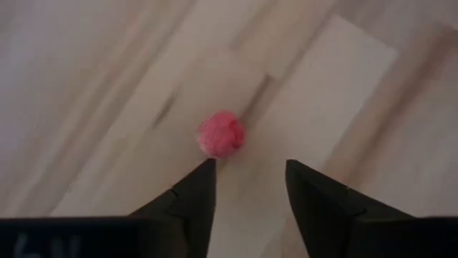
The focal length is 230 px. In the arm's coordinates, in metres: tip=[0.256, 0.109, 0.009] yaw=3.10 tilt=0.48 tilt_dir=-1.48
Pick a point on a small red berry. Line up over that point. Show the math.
Small red berry: pixel (220, 134)
Spot straight below the gripper: (251, 169)
Offset right in the picture ≈ -0.016 m
Offset up in the picture ≈ 0.019 m
Picture right, in the arm's axes = (cos(yaw), sin(yaw)) = (cos(3.10), sin(3.10)) = (-0.999, 0.042)
Picture up, in the arm's axes = (-sin(yaw), cos(yaw)) = (-0.042, -0.999)
Move = offset right × picture right + offset up × picture up = -0.016 × (-0.999, 0.042) + 0.019 × (-0.042, -0.999) = (0.015, -0.020) m
Target = tip + move = (0.256, 0.109) + (0.015, -0.020) = (0.271, 0.089) m
Length of the move = √(0.015² + (-0.020)²) = 0.025 m
Lined up before the move (within 0.02 m)? 0.025 ≥ 0.02, so no
